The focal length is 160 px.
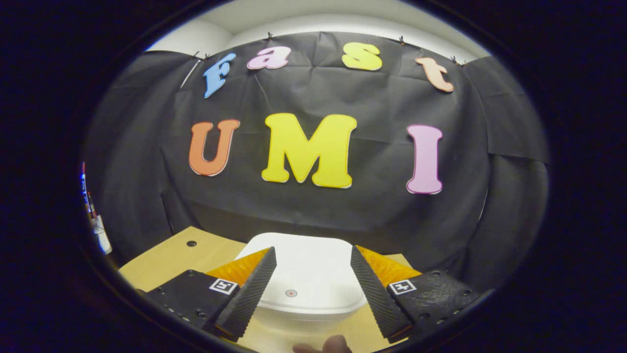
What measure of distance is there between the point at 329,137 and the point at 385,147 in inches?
8.06

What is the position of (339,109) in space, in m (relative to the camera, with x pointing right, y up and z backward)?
(0.106, 0.347, -0.518)

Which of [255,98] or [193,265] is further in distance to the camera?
[255,98]

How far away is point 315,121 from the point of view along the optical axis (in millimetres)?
532

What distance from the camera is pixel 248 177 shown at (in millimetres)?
595

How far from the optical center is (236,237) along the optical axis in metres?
0.663

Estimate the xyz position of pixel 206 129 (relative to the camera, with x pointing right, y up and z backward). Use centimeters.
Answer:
(-50.2, 34.3, -59.4)

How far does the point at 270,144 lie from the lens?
56.4 cm

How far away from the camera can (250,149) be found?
1.895 feet

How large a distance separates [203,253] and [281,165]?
542 millimetres

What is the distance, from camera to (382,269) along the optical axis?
9.7 cm

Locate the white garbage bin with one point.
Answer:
(304,285)

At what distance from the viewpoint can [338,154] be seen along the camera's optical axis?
537mm

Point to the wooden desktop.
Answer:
(167, 257)

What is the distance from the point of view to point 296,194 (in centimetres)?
58.2

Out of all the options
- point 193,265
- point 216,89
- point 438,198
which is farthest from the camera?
point 216,89

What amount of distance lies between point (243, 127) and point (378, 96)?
1.842ft

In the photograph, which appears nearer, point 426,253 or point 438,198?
point 438,198

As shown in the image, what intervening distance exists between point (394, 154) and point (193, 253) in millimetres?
926
